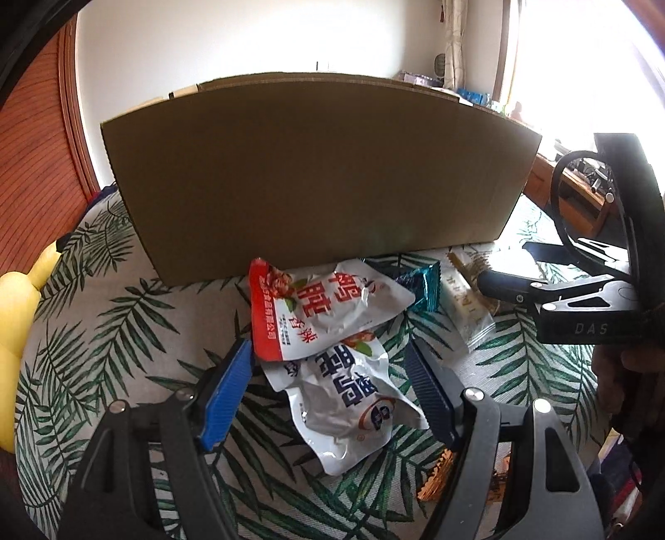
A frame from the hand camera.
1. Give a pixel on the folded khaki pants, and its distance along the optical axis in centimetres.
I don't see the folded khaki pants anywhere in the frame.
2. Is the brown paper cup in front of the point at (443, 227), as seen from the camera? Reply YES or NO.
I don't see a brown paper cup.
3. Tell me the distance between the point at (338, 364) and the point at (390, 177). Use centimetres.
10.7 centimetres.
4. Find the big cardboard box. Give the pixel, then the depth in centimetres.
(320, 175), 12.8 centimetres
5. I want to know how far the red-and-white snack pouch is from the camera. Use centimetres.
13.8 centimetres.
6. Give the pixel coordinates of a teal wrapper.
(420, 286)
